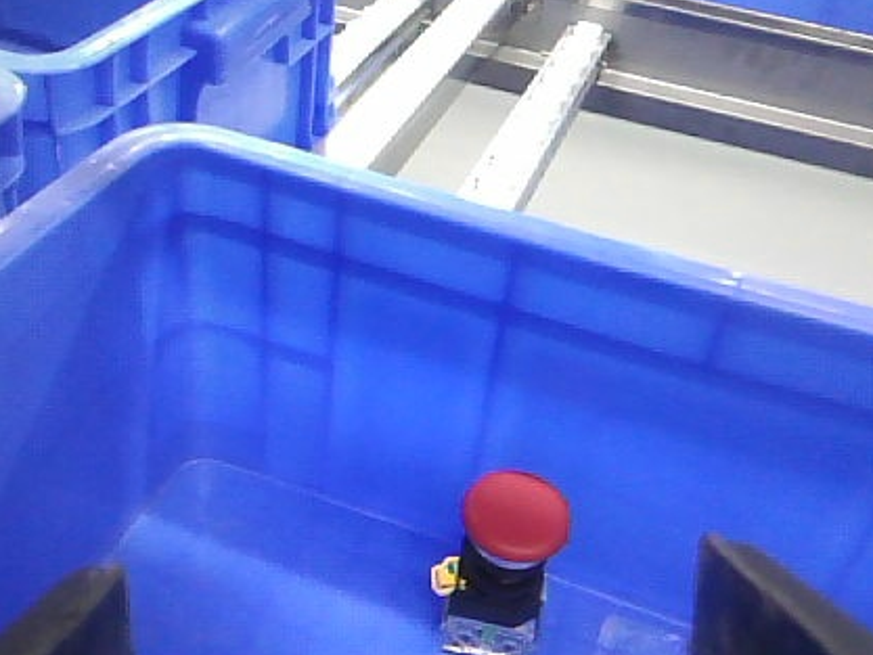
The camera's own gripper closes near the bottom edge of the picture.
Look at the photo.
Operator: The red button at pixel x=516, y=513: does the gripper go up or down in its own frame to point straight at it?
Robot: It's down in the gripper's frame.
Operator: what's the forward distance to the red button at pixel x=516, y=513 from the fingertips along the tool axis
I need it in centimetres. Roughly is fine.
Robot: Roughly 21 centimetres ahead of the tips.
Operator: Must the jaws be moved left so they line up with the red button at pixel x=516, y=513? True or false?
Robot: False
